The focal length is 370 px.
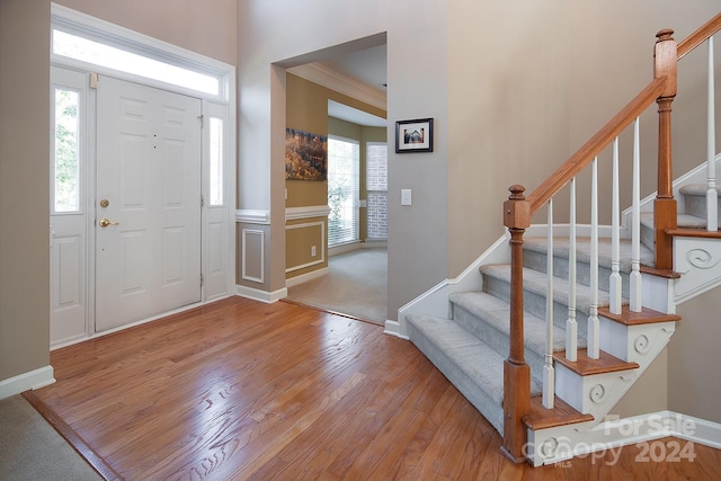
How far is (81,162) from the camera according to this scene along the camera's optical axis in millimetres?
2824

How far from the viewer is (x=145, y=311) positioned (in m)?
3.32

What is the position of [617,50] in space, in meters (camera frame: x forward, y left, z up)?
(2.72, -1.87, 1.38)

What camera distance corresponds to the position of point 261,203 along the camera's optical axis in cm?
388

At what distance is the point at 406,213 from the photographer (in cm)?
290

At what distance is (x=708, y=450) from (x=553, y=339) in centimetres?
75

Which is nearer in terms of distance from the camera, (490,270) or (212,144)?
(490,270)

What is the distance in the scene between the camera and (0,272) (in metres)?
2.04

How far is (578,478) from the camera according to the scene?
147 centimetres

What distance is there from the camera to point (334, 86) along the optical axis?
17.2ft

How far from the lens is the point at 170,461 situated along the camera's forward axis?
5.14ft

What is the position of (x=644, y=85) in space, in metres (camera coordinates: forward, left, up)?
(2.64, -2.01, 1.10)

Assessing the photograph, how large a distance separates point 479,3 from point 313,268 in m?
3.57

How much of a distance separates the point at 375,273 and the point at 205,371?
3205 millimetres

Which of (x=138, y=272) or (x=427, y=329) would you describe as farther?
(x=138, y=272)

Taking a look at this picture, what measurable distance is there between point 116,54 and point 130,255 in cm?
164

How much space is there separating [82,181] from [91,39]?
1100mm

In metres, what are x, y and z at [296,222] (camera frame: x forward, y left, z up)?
(4.86, 0.83, 0.23)

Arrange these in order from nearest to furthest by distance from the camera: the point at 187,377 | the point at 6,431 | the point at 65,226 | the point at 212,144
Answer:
the point at 6,431
the point at 187,377
the point at 65,226
the point at 212,144

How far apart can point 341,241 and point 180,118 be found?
416 cm

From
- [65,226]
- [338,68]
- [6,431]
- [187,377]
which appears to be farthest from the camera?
[338,68]

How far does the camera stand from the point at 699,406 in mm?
1657

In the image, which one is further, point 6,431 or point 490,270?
point 490,270
